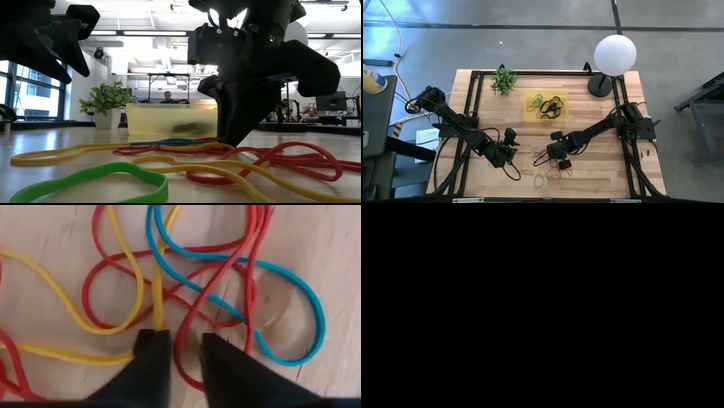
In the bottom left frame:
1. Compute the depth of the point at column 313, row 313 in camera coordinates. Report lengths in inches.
4.5 in
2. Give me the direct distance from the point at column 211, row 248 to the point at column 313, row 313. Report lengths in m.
0.048 m
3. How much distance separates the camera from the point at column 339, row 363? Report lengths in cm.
11.7 cm
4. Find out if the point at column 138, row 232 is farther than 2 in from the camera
Yep
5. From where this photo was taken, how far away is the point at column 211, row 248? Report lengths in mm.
106 mm
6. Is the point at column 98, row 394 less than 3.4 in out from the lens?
Yep
